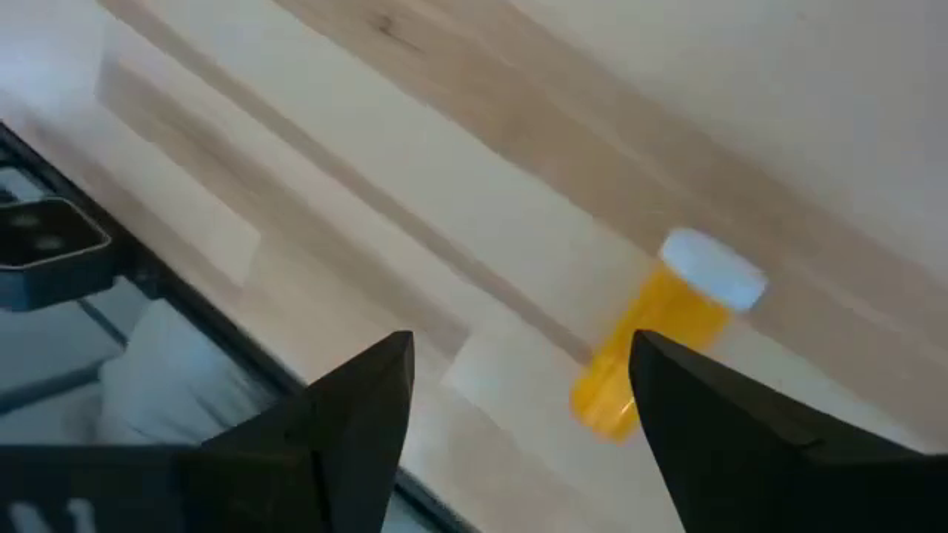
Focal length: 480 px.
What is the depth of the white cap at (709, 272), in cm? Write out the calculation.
Physical size ≈ 1.5 cm
Opposite edges: (698, 289), (726, 247)
Size in the image = sqrt((726 - 698)^2 + (289 - 247)^2) = 50 px
Distance = focal length * physical size / size in the image = 480 * 1.5 / 50 = 14.4 cm
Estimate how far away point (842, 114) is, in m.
0.117
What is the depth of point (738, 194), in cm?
13.2
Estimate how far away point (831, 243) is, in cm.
12.7
